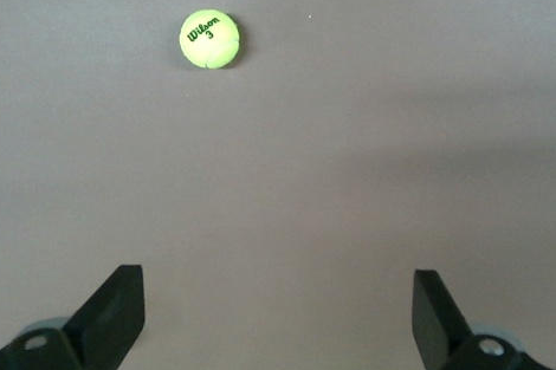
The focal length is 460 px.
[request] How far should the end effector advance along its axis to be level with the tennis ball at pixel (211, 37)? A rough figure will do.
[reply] 0.37 meters
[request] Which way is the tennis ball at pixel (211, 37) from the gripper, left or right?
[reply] left
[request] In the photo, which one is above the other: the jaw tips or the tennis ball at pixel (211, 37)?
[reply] the tennis ball at pixel (211, 37)
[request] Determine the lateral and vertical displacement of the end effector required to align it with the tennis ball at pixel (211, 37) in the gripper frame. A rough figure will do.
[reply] 0.10 meters to the left; 0.13 meters up
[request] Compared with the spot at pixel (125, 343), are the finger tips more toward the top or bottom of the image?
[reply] top
